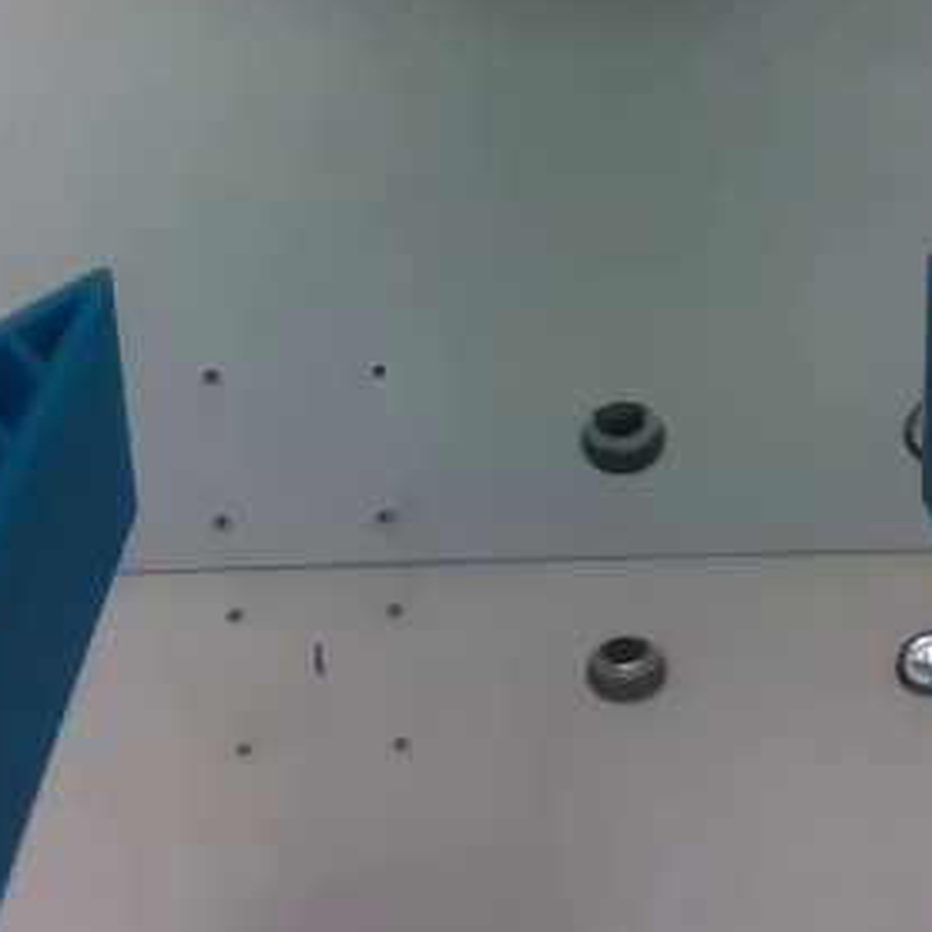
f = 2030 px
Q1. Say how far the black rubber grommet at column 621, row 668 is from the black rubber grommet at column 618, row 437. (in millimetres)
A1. It's about 60 mm.

